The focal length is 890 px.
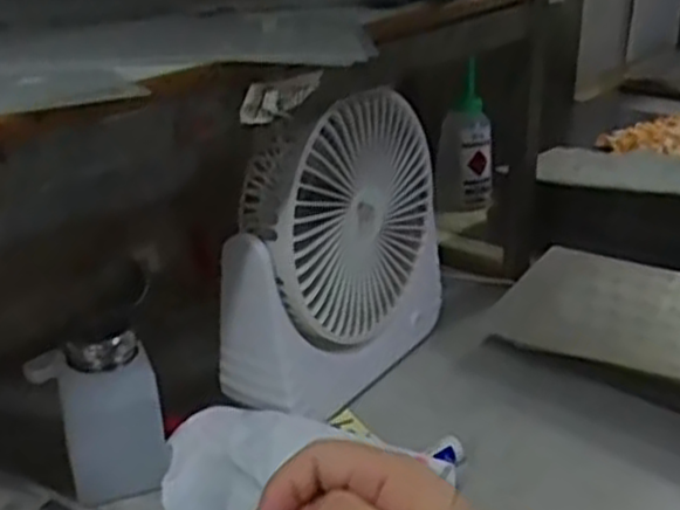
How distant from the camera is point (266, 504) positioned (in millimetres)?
375

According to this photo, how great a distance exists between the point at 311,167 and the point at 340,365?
134mm

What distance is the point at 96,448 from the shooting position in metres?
0.498

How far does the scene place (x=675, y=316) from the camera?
0.602 meters

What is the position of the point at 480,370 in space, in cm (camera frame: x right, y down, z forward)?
(10.1, 8.3, 63.7)

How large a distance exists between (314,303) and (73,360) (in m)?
0.146

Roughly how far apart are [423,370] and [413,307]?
46mm

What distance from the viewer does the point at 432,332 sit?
0.674 metres

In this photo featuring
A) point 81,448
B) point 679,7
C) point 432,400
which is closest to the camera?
point 81,448

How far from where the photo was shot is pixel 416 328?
0.656m

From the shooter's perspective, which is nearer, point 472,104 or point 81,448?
point 81,448

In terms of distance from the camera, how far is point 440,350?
2.180 ft

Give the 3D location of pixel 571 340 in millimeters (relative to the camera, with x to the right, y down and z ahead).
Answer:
(155, 57, 595)

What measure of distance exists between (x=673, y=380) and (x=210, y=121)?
1.086 feet

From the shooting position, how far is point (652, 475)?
0.531 metres

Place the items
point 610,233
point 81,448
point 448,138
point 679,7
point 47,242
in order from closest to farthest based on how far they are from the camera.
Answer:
point 81,448 → point 47,242 → point 610,233 → point 448,138 → point 679,7

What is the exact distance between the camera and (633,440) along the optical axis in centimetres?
55.9

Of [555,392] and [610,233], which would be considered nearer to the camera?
[555,392]

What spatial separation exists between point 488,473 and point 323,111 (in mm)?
238

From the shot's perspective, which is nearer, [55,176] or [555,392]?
[55,176]

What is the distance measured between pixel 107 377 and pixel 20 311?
241 mm

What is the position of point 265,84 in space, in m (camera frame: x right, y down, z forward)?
(-0.037, -0.083, 0.433)

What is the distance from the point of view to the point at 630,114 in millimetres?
1510
